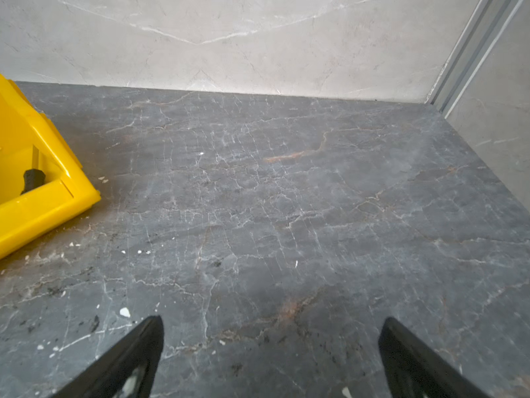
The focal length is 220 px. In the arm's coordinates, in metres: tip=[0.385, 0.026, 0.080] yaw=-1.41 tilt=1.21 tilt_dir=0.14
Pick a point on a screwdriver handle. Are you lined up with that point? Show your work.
Screwdriver handle: at (33, 179)
Where the gripper would land if lowered straight down: (268, 357)
Gap right in the picture ~ -0.226 m
Gap up in the picture ~ 0.131 m
Picture right, in the arm's axes = (cos(yaw), sin(yaw)) = (cos(-1.41), sin(-1.41)) = (0.160, -0.987)
Picture up, in the arm's axes = (-sin(yaw), cos(yaw)) = (0.987, 0.160)
Move = gap right * picture right + gap up * picture up = -0.226 * (0.160, -0.987) + 0.131 * (0.987, 0.160) = (0.093, 0.244) m
Target = tip + move = (0.385, 0.026) + (0.093, 0.244) = (0.478, 0.270) m
Length of the move = sqrt(0.093**2 + 0.244**2) = 0.261 m
Lined up (within 0.02 m)? 0.261 >= 0.02, so no
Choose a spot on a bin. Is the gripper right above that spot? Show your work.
Bin: at (19, 213)
Where the gripper would land if lowered straight down: (268, 357)
Gap right in the picture ~ -0.189 m
Gap up in the picture ~ 0.080 m
Picture right, in the arm's axes = (cos(yaw), sin(yaw)) = (cos(-1.41), sin(-1.41)) = (0.160, -0.987)
Picture up, in the arm's axes = (-sin(yaw), cos(yaw)) = (0.987, 0.160)
Move = gap right * picture right + gap up * picture up = -0.189 * (0.160, -0.987) + 0.080 * (0.987, 0.160) = (0.049, 0.199) m
Target = tip + move = (0.385, 0.026) + (0.049, 0.199) = (0.434, 0.225) m
Length of the move = sqrt(0.049**2 + 0.199**2) = 0.205 m
Lined up (within 0.02 m)? 0.205 >= 0.02, so no
